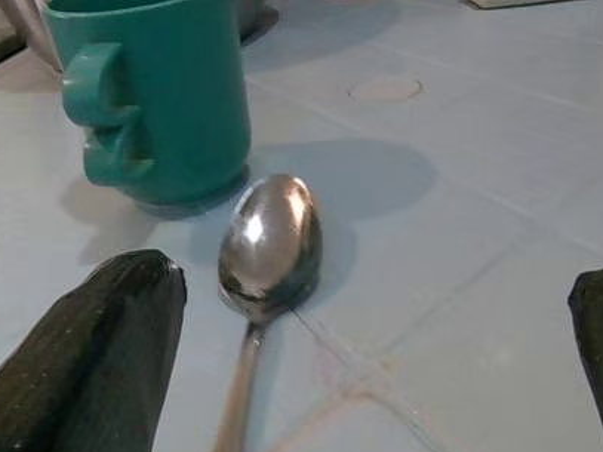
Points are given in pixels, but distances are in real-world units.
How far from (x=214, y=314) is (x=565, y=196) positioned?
153 millimetres

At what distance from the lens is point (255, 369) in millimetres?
186

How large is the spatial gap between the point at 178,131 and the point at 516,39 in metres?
0.292

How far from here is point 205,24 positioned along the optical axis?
24.0cm

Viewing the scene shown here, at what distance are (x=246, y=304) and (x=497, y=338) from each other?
0.084 meters

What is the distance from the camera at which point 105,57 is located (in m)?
0.219

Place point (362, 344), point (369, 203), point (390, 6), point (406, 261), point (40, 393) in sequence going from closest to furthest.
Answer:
point (40, 393), point (362, 344), point (406, 261), point (369, 203), point (390, 6)

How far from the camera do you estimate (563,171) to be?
0.879 ft

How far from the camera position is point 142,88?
0.766 feet

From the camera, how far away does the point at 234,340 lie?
19.8 cm

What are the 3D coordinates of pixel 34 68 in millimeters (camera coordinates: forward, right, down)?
(530, -231, -136)

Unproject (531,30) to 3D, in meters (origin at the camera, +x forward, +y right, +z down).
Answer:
(0.451, 0.171, -0.146)

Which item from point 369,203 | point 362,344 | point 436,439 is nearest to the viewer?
point 436,439

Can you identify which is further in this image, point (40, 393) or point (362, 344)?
point (362, 344)

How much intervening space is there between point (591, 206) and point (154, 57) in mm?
182

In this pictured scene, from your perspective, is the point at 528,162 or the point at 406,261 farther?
the point at 528,162

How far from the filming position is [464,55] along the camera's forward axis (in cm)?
41.8

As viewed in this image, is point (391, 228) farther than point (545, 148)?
No

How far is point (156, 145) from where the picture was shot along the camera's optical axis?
0.248 m

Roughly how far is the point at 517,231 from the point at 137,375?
18.6cm

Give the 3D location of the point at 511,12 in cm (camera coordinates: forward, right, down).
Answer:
(49.3, 17.1, -17.3)

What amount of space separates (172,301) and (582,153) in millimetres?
242

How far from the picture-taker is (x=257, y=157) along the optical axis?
0.315 m
